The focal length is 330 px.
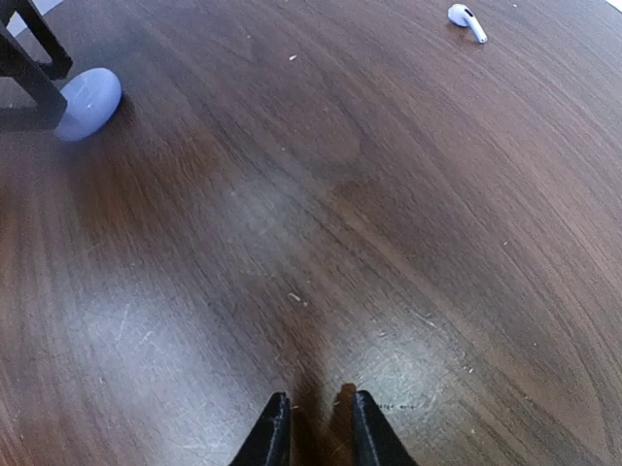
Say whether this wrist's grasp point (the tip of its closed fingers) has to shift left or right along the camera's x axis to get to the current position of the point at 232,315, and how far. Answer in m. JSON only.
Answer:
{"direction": "left", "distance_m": 0.031}

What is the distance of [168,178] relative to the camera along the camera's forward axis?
0.14 m

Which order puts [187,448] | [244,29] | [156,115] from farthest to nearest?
[244,29], [156,115], [187,448]

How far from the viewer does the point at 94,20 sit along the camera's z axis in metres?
0.21

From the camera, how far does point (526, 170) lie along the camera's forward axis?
13.2 cm

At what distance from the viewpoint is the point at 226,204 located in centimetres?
13.1

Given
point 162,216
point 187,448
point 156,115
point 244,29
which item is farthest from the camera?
point 244,29

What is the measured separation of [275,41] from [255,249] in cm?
12.8

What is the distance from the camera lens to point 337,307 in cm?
11.3

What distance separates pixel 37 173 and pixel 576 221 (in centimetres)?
29.1

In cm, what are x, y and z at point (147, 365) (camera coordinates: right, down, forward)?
(-6.4, 5.1, 10.7)

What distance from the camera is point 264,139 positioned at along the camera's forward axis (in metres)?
0.14

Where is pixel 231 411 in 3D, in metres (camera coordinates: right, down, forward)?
(-0.029, 0.063, 0.100)

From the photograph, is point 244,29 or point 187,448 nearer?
point 187,448

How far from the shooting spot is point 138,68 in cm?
17.2

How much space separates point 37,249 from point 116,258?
57 mm

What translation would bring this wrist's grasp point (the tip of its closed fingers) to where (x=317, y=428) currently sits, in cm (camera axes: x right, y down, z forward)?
(-0.1, 1.2, 0.5)

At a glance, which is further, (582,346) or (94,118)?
(94,118)

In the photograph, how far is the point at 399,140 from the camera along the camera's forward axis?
140mm

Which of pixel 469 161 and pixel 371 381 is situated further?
pixel 469 161

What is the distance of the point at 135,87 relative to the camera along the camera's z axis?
0.540 ft

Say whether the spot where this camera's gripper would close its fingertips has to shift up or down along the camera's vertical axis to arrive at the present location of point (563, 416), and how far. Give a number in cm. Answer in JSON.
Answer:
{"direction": "down", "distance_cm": 1.9}

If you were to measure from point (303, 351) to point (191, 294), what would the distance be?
1.84 inches

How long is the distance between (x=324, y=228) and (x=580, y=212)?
124 millimetres

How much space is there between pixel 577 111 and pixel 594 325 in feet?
0.42

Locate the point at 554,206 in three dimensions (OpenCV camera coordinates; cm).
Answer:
(11.0, -1.1, 12.5)

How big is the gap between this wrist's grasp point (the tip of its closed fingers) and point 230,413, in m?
0.03
